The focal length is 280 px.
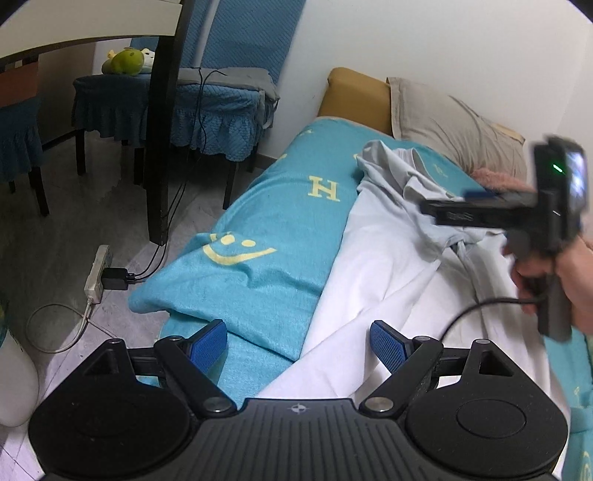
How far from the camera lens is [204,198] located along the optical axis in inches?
36.49

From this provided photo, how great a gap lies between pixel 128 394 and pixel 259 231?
0.216 metres

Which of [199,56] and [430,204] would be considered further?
[199,56]

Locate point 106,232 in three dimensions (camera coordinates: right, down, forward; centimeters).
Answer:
(-58.3, -8.0, 68.3)

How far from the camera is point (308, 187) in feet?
1.151

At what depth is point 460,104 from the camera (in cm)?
78.3

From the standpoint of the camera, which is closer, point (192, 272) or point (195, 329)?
point (195, 329)

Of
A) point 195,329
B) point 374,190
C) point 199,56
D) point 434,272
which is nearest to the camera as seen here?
point 195,329

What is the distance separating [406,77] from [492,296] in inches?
39.75

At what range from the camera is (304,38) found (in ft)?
2.806

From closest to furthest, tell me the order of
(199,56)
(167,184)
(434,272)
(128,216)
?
(434,272) < (167,184) < (128,216) < (199,56)

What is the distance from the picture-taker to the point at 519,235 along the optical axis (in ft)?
0.611

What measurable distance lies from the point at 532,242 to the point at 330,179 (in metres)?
0.280

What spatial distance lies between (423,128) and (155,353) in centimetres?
94.8

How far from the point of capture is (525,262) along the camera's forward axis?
7.31 inches

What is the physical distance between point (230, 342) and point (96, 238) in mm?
745

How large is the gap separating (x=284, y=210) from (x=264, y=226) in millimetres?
42

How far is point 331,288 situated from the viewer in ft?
0.653

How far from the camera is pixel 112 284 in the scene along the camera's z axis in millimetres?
557

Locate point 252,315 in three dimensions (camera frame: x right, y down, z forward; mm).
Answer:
(-31, 37, 179)

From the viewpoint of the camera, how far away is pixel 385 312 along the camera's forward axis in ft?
0.590

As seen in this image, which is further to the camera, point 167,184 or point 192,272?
point 167,184

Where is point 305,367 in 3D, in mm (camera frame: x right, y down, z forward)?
(3, 58, 140)
